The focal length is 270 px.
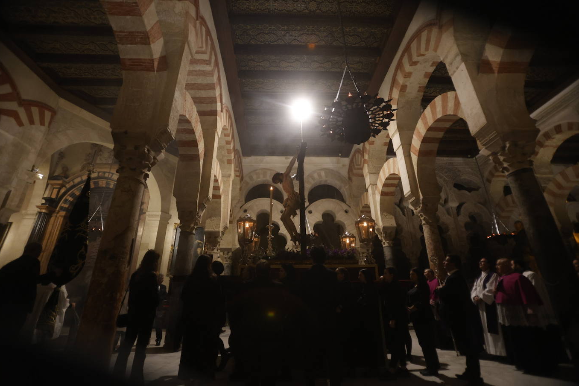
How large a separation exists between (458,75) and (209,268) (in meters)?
4.17

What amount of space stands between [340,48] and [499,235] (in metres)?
6.99

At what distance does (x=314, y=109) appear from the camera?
288 inches

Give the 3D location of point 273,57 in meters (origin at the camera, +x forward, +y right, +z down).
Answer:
(5.98, -0.35, -3.08)

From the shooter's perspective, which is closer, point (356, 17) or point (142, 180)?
point (142, 180)

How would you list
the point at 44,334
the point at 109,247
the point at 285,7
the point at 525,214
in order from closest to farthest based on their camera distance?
the point at 109,247 → the point at 525,214 → the point at 44,334 → the point at 285,7

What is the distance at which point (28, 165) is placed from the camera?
18.6ft

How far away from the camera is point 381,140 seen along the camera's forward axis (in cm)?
722

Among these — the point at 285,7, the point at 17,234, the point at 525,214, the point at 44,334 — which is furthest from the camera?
the point at 17,234

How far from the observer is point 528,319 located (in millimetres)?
2779

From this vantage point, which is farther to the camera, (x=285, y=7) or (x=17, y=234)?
(x=17, y=234)

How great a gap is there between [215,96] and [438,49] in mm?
4028

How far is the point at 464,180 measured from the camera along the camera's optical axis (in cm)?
991

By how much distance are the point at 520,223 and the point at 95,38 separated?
12250mm

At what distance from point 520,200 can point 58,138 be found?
9.25 metres

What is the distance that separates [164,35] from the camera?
11.6 feet

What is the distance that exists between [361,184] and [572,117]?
5.41 meters

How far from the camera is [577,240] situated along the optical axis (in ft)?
25.2

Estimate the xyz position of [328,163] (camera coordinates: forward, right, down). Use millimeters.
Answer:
(10324, 1519, -1159)

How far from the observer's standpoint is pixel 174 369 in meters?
2.90

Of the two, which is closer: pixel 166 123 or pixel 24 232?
pixel 166 123

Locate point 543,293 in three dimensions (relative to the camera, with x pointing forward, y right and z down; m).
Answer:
(3.01, 2.87, 1.13)

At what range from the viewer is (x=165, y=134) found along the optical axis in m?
3.12
